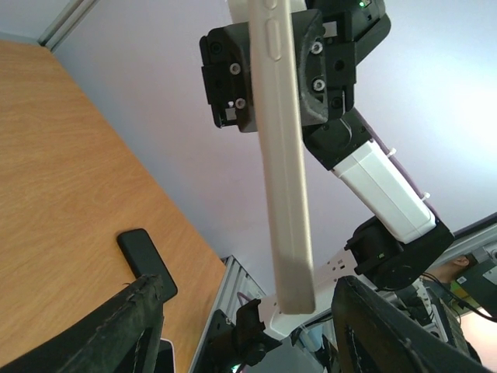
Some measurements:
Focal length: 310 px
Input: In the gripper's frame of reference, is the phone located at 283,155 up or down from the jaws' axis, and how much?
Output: 4.0 centimetres up
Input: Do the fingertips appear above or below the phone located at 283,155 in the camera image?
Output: Below
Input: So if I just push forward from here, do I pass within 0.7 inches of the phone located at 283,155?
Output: No
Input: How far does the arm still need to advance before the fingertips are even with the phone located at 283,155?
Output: 1.4 centimetres
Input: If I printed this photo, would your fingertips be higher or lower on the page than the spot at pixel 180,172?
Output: Lower
